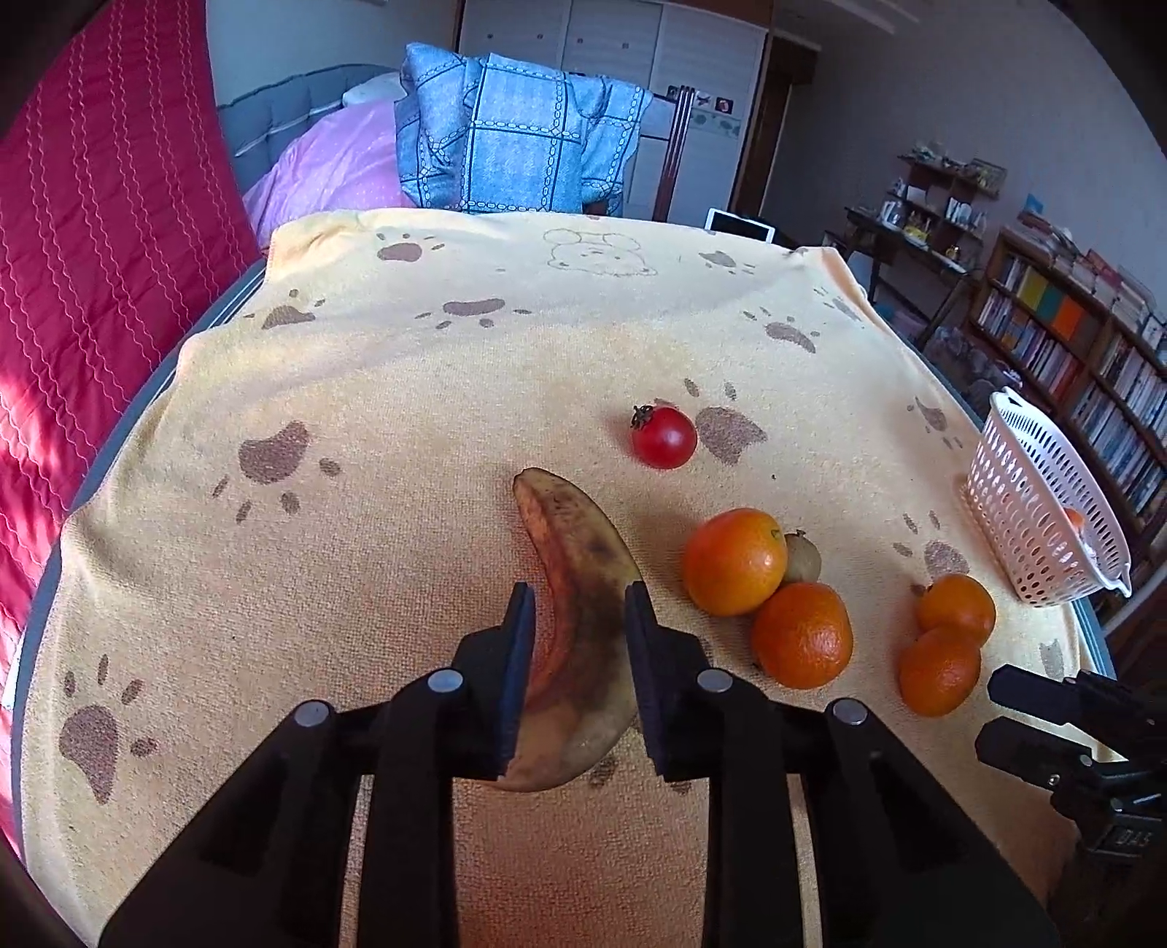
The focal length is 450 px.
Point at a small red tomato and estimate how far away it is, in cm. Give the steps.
Position in the image: (664, 435)
Endpoints: (631, 436), (697, 436)
Apparent span = 697 - 631 = 66 px
Physical span ≈ 3.1 cm
Distance from the camera = focal length · physical span / apparent span = 450 · 3.1 / 66 = 21.1 cm
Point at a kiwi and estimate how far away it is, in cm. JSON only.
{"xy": [800, 556], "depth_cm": 15.7}
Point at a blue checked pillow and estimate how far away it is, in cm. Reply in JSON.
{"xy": [510, 138], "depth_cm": 47.9}
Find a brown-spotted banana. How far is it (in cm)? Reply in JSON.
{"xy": [575, 583], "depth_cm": 13.7}
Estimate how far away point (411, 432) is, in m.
0.20
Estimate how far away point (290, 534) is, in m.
0.15
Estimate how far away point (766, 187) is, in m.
4.18
